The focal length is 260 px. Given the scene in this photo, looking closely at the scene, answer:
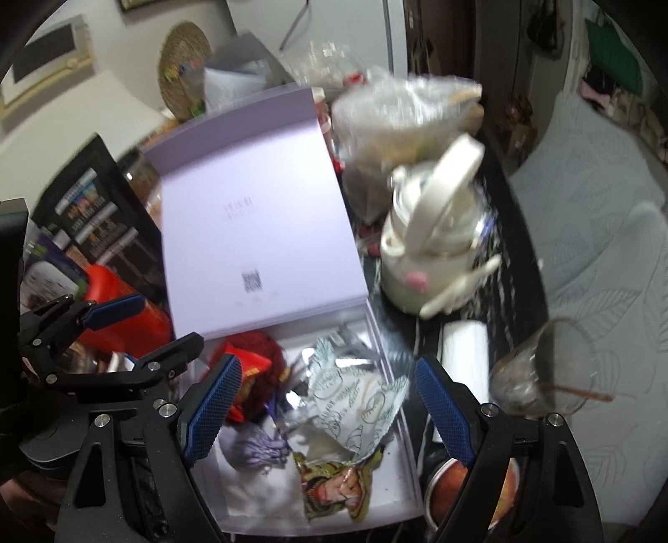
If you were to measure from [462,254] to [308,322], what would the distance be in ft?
0.539

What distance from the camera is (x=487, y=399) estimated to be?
0.209m

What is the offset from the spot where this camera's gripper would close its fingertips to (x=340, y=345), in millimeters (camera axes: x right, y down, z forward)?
(10, 25, 127)

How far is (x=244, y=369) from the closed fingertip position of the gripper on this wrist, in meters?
0.115

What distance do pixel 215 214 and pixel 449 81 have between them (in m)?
0.318

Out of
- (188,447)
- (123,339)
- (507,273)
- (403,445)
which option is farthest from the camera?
(507,273)

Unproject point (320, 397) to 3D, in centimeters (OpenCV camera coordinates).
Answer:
(-0.6, 8.7, 18.6)

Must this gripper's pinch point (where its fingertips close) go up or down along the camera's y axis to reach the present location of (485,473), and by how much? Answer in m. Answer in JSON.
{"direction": "down", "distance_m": 0.017}

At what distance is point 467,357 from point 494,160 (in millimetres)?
447

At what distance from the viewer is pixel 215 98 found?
0.990 feet

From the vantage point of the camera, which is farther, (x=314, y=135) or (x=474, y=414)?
(x=314, y=135)

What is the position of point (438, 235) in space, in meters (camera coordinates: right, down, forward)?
(0.081, -0.036, 0.174)

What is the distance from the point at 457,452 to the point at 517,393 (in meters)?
0.161

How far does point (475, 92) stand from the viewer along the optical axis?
0.188 meters

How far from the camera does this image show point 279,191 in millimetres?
263

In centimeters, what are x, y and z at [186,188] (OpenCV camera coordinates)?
(-17.8, -12.1, 27.2)

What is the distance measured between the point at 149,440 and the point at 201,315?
22.1cm

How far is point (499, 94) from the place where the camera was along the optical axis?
1.767 m

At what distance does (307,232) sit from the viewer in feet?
0.845

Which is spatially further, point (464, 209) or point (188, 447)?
point (464, 209)

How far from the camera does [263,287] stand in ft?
0.840

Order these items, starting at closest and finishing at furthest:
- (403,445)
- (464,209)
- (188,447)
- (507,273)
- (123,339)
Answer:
(188,447), (464,209), (403,445), (123,339), (507,273)

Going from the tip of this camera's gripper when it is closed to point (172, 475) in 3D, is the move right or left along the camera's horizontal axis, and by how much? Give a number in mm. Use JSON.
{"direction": "left", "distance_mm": 44}

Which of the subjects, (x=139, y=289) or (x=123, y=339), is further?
(x=139, y=289)

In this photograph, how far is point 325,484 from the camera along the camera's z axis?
0.575ft

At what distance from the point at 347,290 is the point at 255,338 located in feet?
0.340

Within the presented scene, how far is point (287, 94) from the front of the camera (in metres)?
0.229
